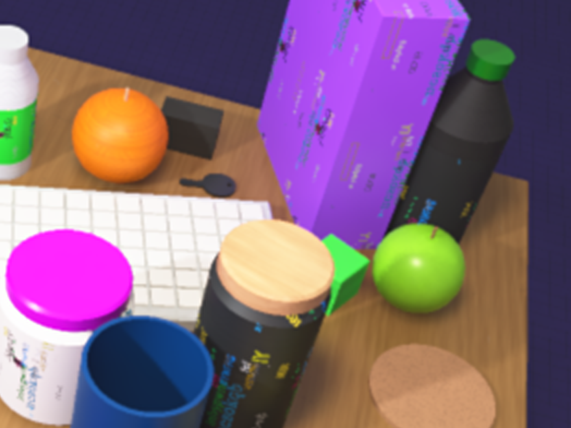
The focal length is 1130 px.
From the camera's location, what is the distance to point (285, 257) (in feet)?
2.123

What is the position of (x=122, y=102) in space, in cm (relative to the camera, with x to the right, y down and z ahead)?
(-12.2, -8.4, 84.8)

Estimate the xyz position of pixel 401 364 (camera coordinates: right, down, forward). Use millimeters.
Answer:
(81, 106, 800)

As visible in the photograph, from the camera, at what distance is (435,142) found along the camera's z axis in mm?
830

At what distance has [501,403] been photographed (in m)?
0.800

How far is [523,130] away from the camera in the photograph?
232.3 cm

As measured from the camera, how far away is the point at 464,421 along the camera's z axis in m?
0.774

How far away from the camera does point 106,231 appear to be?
2.672ft

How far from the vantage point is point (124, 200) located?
84.5cm

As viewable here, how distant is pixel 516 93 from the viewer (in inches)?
95.25

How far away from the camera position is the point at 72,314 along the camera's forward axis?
0.632 m
